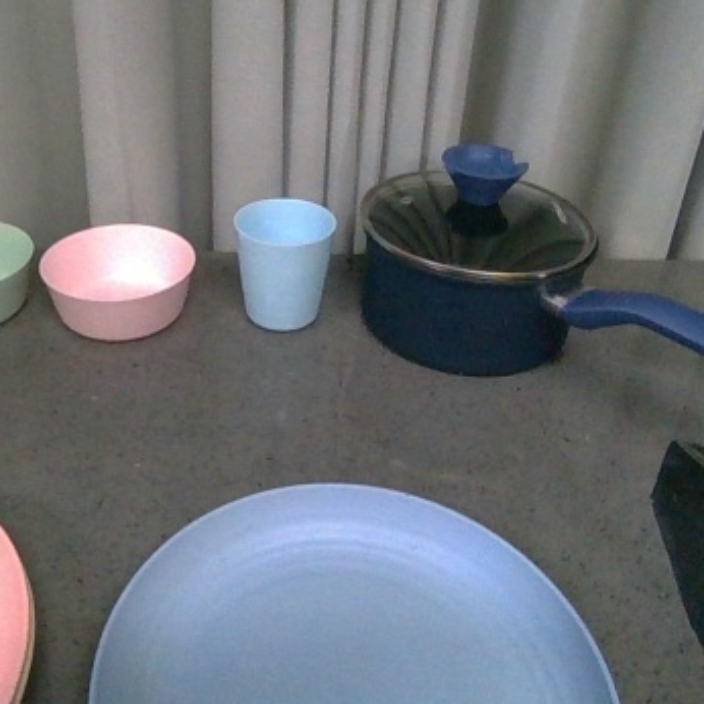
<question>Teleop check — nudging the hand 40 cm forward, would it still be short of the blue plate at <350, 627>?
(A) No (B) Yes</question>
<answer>A</answer>
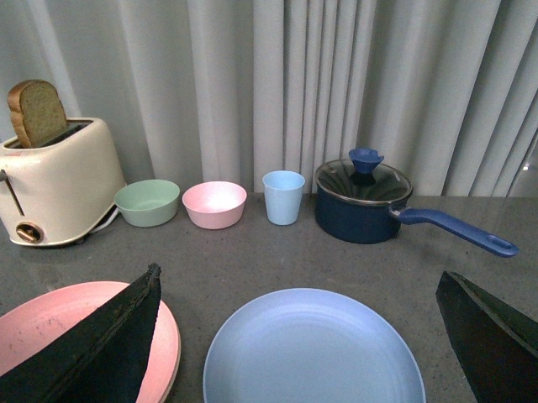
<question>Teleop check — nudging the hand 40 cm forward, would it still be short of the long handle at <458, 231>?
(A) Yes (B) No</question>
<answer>B</answer>
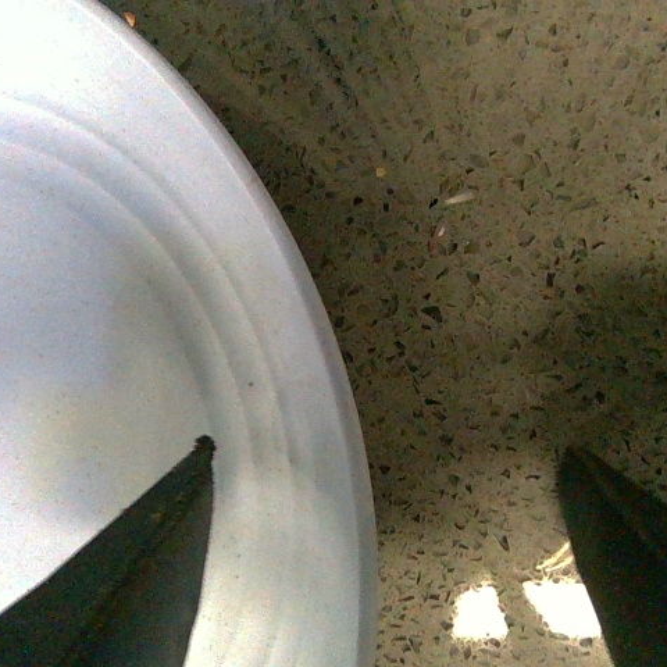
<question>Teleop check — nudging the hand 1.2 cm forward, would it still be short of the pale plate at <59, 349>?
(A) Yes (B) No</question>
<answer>A</answer>
